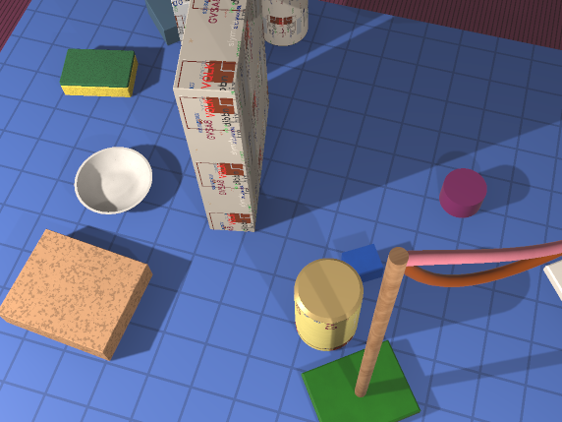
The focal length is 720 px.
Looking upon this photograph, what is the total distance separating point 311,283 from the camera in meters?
0.767

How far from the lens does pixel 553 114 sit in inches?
38.95

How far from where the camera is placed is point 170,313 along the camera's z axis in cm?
87.3

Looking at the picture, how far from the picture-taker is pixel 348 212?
92.8 cm

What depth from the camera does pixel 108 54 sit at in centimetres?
102.3

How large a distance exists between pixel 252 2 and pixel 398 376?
441mm

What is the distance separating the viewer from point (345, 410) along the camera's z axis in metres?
0.798

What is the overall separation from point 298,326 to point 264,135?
0.924ft

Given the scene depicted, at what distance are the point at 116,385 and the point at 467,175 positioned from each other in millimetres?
498

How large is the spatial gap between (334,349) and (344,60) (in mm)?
433

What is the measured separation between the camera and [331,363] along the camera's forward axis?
823mm

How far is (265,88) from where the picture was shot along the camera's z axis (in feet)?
3.113

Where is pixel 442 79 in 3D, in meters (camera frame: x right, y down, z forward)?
(0.232, -0.189, 1.023)

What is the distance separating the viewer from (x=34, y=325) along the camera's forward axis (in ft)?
2.739

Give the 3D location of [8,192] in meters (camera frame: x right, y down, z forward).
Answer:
(-0.360, -0.025, 0.957)

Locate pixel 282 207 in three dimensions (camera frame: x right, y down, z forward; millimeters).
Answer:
(2, -5, 935)

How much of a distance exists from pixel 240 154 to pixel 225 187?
76 millimetres
